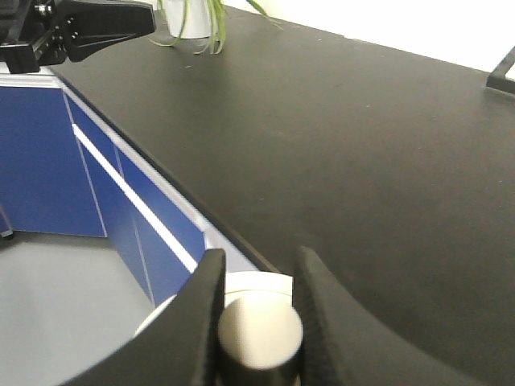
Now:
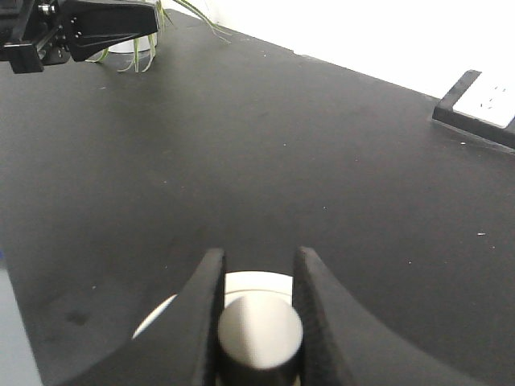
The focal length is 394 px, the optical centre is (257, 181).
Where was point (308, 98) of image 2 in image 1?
[373, 72]
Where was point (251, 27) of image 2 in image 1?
[299, 16]
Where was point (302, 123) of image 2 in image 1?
[376, 91]
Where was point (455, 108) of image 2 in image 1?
[507, 76]
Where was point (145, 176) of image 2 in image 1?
[261, 130]
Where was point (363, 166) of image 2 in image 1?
[440, 121]
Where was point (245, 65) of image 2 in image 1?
[305, 48]
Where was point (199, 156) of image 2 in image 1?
[299, 115]
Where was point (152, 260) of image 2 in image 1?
[297, 183]
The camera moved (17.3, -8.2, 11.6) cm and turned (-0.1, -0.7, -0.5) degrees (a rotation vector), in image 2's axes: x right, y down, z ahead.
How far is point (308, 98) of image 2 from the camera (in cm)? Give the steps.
Match in image 1: (373, 72)
Lens distortion: small
Without the rotation = (373, 72) rotated by (0.1, 0.7, 0.5) degrees = (379, 72)
Disparity in x = 379 - 308 = 71 px
Pixels from centre = 379 - 257 = 122 px
Depth = (focal length * move right - pixels from centre * move ahead) / disparity = (394 * 17.3 - 122 * 11.6) / 71 = (6816.2 - 1415.2) / 71 = 5401 / 71 = 76.1 cm
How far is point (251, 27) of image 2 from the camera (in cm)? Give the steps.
Match in image 1: (299, 16)
Lens distortion: small
Without the rotation = (299, 16) rotated by (0.1, 0.7, 0.5) degrees = (305, 15)
Disparity in x = 305 - 251 = 54 px
Pixels from centre = 305 - 257 = 48 px
Depth = (focal length * move right - pixels from centre * move ahead) / disparity = (394 * 17.3 - 48 * 11.6) / 54 = (6816.2 - 556.8) / 54 = 6259.4 / 54 = 115.9 cm
